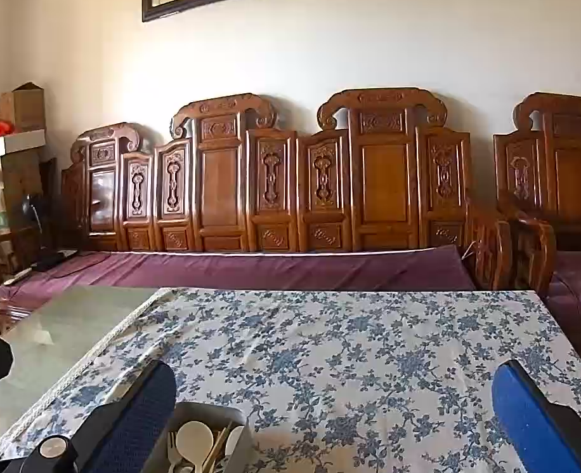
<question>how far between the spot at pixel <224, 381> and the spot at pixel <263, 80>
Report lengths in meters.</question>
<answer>1.354 meters</answer>
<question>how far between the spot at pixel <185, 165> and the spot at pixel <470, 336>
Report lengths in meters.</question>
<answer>1.455 meters</answer>
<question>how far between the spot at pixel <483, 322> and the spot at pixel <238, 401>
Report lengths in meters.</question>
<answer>0.513 meters</answer>
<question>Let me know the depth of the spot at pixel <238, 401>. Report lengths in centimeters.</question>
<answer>58.9 centimeters</answer>
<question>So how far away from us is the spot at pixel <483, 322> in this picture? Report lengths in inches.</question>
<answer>28.5 inches</answer>
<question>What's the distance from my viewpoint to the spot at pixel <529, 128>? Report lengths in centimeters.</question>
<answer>132.8 centimeters</answer>
